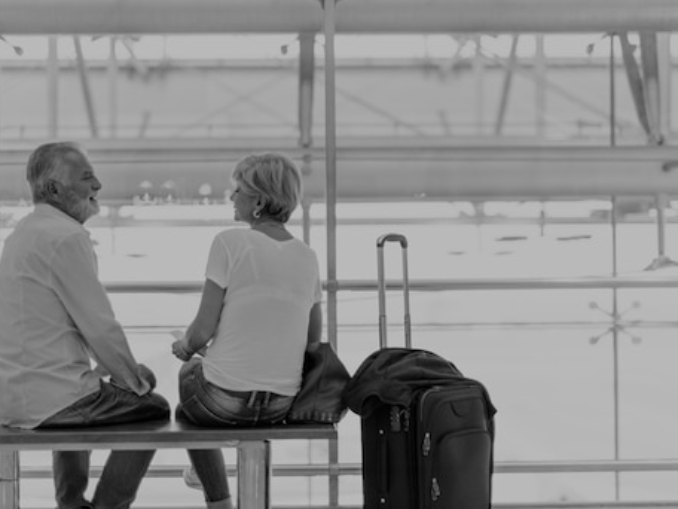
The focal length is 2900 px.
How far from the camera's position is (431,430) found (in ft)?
26.2

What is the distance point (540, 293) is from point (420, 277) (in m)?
0.70

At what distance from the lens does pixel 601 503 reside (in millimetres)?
10704

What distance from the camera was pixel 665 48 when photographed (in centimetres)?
1246

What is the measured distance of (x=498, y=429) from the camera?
12.4 meters

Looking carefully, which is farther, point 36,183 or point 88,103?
point 88,103

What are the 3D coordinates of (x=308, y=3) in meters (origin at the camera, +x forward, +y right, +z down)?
(11.16, -0.12, -0.96)

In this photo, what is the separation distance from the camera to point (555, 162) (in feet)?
40.6

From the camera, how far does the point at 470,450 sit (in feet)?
26.8

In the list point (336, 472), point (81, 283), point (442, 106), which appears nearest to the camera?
point (81, 283)

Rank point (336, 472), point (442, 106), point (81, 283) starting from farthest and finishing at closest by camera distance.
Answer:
point (442, 106)
point (336, 472)
point (81, 283)

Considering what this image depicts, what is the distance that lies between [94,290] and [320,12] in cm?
354

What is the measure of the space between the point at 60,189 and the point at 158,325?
3491mm

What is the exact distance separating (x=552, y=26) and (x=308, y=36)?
1.03 m

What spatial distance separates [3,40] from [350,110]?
1.51m

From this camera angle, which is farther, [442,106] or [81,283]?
[442,106]

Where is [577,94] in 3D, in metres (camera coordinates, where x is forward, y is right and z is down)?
(12.69, 1.04, -0.70)

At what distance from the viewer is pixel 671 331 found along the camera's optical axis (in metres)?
12.7

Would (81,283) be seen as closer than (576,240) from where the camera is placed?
Yes

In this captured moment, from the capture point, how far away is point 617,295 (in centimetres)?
1254

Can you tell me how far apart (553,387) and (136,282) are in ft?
7.63

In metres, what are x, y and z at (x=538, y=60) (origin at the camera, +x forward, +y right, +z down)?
(12.58, 0.87, -0.84)

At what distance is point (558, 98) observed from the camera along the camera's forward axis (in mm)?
12701
